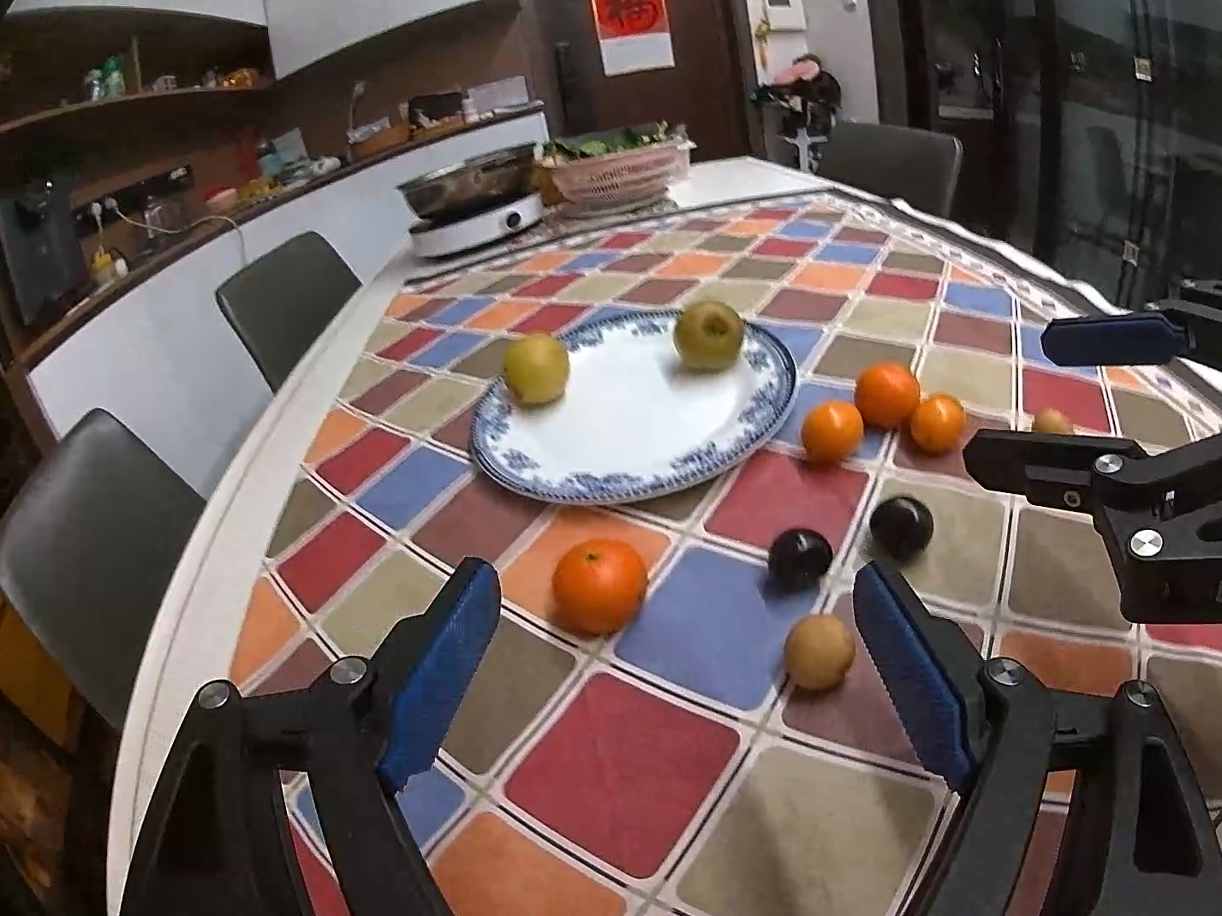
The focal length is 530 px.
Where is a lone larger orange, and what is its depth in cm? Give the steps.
Position in the image: (599, 585)
Edges: (551, 585), (647, 585)
Size in the image = 647 − 551 = 96 px
Actual size ≈ 3.9 cm
Depth = focal length × actual size / size in the image = 530 × 3.9 / 96 = 21.5 cm
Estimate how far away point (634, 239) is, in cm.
67.8
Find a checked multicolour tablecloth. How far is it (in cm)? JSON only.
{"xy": [630, 767], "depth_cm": 16.1}
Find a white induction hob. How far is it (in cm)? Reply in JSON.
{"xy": [478, 221], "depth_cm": 74.3}
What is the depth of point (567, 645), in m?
0.208
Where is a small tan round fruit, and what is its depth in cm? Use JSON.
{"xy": [818, 651], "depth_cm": 16.8}
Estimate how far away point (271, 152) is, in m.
1.525
